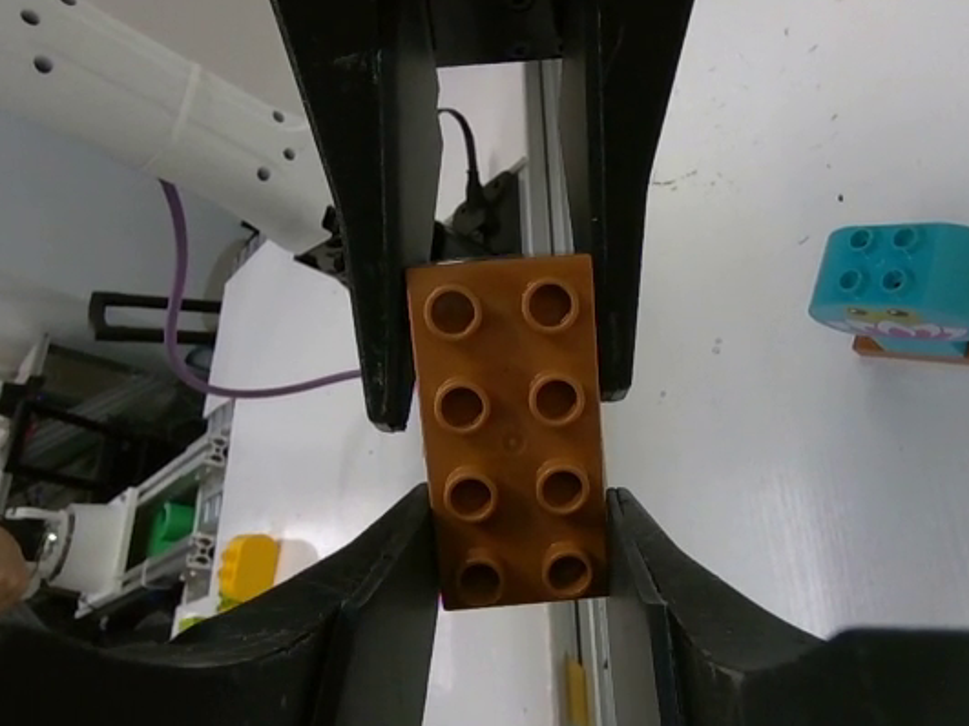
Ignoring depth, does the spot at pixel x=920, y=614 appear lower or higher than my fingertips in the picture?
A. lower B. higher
A
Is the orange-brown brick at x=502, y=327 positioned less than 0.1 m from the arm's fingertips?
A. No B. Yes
B
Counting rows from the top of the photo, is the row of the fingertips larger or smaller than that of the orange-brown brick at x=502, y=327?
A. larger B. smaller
A
